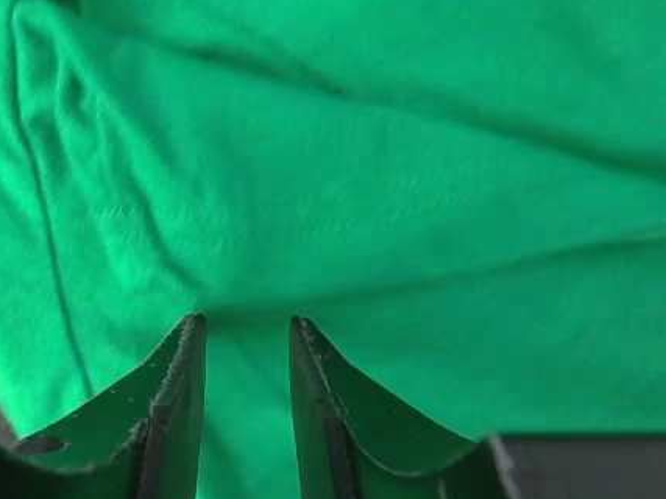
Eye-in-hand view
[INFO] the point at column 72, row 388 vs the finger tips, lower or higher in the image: lower
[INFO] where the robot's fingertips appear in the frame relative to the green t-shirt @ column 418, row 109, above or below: below
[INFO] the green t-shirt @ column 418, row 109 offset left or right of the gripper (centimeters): 4 to the right
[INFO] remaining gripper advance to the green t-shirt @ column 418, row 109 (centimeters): 3
